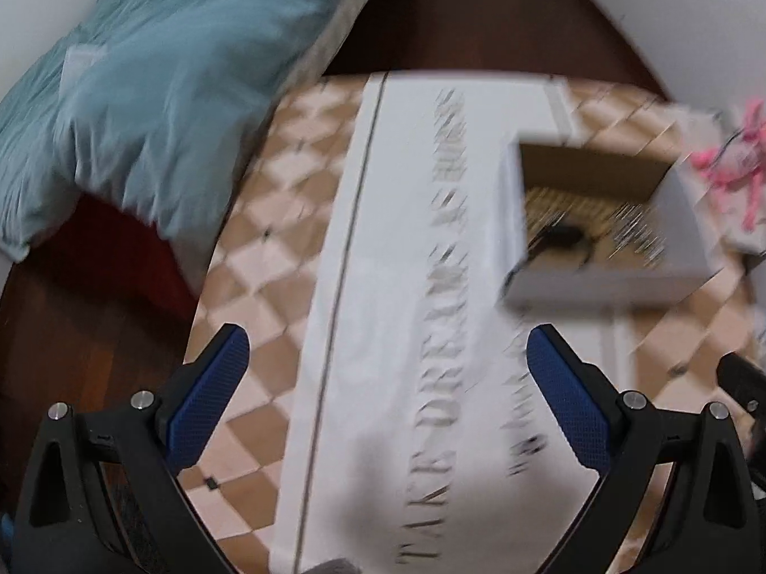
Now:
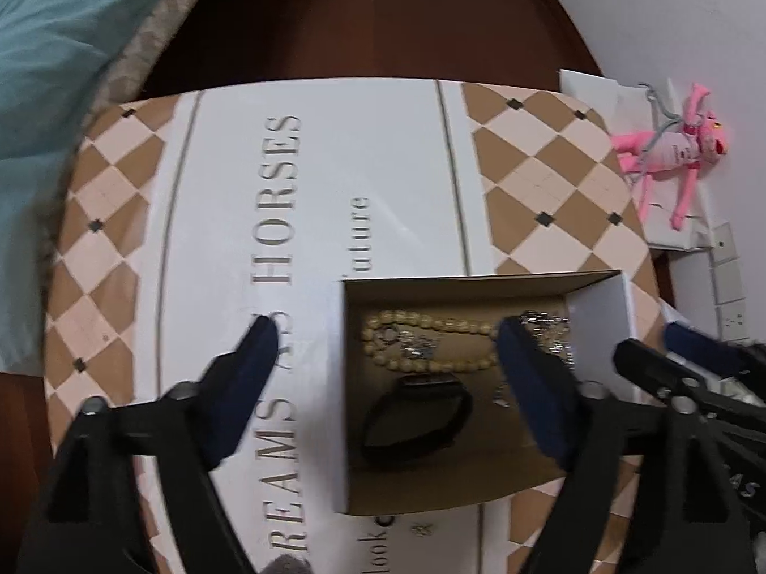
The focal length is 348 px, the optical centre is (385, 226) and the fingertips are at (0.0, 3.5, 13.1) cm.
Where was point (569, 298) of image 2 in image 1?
[652, 199]
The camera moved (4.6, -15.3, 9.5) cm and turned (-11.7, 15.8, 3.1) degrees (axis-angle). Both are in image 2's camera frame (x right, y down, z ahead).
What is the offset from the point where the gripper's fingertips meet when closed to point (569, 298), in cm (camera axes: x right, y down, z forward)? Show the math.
Match in image 1: (652, 199)
Lens distortion: too large to triangulate
Depth ≈ 23.1 cm
Right of the camera ≈ 13.7 cm
Down from the camera ≈ 5.4 cm
Offset = (right, down, depth) - fingertips = (13.7, 5.4, 23.1) - (0.0, 3.5, 13.1) = (13.7, 1.9, 10.0) cm
Between the fingers? no
